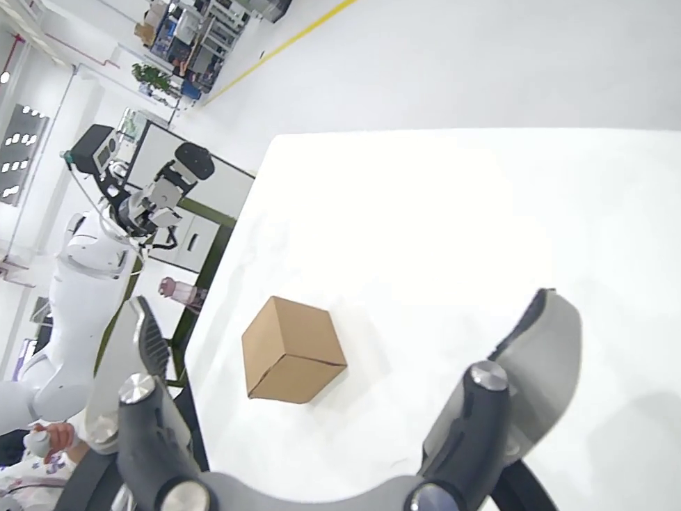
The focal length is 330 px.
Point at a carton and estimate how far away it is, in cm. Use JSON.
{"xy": [291, 358], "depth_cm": 33.1}
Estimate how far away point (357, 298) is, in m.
0.38
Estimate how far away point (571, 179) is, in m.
0.22
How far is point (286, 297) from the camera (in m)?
0.51
